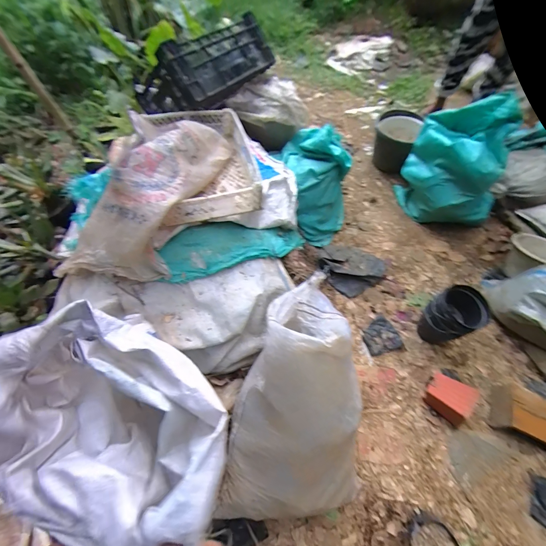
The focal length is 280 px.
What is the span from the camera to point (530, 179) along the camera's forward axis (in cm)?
145.3

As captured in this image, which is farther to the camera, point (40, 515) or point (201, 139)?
point (201, 139)

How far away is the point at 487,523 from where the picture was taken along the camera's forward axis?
2.985ft

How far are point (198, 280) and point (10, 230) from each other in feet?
3.309

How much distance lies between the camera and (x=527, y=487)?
95.3 cm

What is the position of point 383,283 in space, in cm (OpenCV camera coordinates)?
(52.7, 5.2, 135.8)

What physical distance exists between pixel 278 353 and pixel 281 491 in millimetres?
393

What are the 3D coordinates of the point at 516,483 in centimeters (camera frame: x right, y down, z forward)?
(82.5, 71.2, 96.5)

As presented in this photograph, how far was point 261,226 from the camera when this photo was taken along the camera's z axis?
3.944ft

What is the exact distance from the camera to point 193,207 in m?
0.936

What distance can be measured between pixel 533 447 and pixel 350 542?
0.739m

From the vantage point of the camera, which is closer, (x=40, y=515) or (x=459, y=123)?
(x=40, y=515)

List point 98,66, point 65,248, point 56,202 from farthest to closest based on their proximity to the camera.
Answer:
point 98,66
point 56,202
point 65,248

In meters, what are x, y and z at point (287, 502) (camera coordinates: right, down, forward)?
(0.038, 0.620, 0.770)

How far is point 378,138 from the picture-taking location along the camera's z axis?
1.790 m

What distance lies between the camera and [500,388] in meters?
1.092

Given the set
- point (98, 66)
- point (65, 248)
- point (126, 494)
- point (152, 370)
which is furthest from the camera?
point (98, 66)

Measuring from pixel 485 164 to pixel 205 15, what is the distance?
1.602 m

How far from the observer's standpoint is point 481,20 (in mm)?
1453

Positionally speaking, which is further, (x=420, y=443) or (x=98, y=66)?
(x=98, y=66)

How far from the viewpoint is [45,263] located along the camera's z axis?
1.208 meters

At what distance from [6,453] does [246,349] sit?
2.208 ft

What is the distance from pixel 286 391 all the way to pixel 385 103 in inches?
93.87
